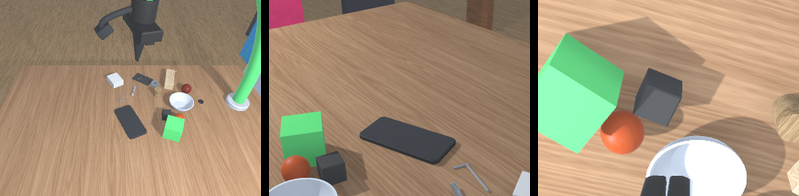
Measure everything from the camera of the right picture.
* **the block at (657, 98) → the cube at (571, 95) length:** 0.072 m
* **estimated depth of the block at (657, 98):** 0.389 m
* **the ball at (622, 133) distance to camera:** 0.403 m
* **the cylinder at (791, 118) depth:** 0.393 m
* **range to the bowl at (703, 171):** 0.465 m
